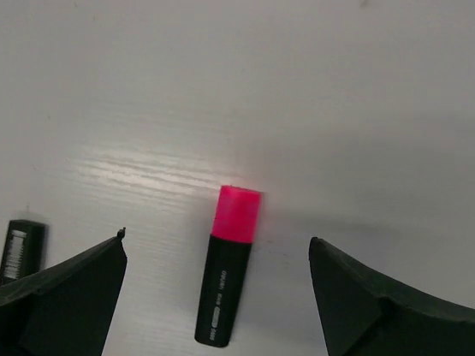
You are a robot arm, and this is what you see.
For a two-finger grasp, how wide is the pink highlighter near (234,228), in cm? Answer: It measures about 2.5cm.
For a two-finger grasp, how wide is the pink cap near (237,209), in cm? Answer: It measures about 2.6cm.
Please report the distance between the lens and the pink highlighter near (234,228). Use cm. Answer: Its depth is about 20.8cm.
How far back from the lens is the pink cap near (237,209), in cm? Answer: Depth: 20.7cm.
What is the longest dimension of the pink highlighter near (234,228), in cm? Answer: Approximately 10.4cm.
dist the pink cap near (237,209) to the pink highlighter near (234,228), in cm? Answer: It comes to 1.2cm.
